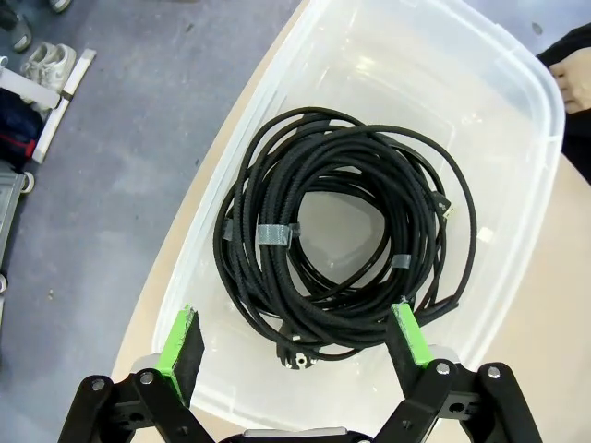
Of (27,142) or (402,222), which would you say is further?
(27,142)

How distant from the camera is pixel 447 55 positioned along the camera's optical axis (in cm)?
24.1

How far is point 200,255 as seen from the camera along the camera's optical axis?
193 millimetres

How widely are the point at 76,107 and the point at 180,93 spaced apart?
456mm

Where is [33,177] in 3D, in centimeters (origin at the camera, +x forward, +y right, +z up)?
(107.4, -107.9, 20.7)

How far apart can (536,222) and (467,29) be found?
0.151 metres

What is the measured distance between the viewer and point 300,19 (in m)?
0.178

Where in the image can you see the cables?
[337,235]

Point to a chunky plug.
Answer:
(294, 358)

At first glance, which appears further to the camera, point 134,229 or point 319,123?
point 134,229

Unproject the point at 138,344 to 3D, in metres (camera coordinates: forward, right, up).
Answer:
(0.302, -0.159, -0.119)

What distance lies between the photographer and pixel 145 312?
30.0 cm

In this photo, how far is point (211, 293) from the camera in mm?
299

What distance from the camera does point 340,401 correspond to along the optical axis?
322 mm

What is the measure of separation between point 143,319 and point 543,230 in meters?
0.460

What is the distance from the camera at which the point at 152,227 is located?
3.733ft

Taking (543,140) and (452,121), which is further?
(452,121)

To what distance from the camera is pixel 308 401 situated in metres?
0.319

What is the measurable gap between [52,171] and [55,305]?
55.1cm
